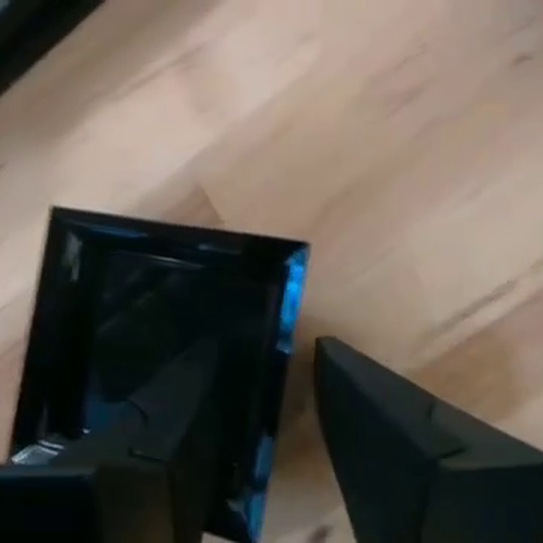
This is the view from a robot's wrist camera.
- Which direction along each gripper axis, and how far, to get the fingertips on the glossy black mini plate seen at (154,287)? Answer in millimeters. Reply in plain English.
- About 28 mm to the left, 12 mm up and 12 mm forward.
